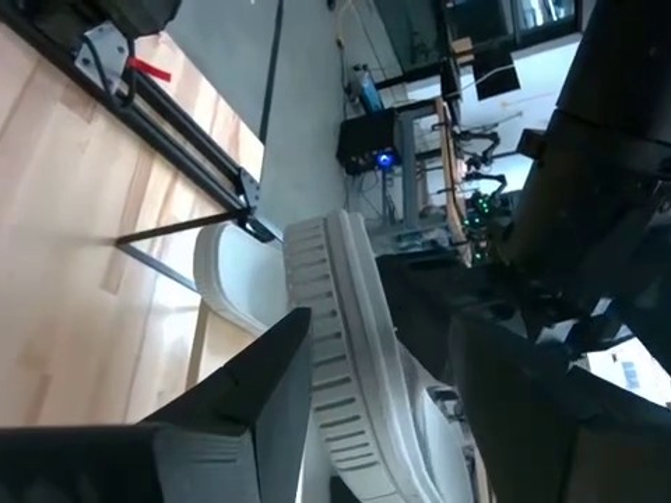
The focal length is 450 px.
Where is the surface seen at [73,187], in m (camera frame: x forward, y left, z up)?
(0.482, 0.273, 0.067)

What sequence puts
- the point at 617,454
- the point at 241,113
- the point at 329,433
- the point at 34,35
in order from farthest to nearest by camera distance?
the point at 241,113
the point at 34,35
the point at 329,433
the point at 617,454

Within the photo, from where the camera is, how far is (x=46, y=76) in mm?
473

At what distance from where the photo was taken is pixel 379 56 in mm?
5015

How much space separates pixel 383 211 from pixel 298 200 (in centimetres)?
124.1

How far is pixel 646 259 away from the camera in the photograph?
159 mm

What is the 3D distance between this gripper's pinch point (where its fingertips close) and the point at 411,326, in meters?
0.044

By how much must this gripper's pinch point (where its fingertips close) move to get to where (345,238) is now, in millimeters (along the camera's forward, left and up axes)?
(26, 11, 21)

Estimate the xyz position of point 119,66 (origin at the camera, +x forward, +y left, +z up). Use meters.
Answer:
(0.524, 0.246, 0.212)

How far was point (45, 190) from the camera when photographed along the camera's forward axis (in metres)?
0.453

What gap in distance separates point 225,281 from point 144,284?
20.0cm

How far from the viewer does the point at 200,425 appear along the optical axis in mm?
56

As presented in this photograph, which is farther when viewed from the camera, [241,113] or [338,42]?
[338,42]

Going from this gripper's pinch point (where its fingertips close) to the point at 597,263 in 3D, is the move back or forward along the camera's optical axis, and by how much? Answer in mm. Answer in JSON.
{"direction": "forward", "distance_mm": 56}

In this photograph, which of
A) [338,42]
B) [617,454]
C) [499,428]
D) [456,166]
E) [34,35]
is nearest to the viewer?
[617,454]

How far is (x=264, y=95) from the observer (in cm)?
277.5

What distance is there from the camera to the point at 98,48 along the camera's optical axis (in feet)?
1.612

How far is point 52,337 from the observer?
434mm

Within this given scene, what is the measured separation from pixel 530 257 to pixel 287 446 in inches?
5.61

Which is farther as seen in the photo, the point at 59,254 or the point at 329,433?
the point at 59,254

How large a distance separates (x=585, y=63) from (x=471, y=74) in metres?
4.421

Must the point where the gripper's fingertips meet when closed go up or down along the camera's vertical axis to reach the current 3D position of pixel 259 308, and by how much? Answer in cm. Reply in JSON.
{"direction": "down", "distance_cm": 3.8}

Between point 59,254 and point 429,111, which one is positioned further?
point 429,111

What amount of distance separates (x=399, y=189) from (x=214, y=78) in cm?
202.4

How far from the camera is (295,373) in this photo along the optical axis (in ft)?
0.256

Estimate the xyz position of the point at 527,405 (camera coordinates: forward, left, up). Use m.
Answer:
(0.072, -0.031, -0.025)

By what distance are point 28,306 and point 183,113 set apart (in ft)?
1.085
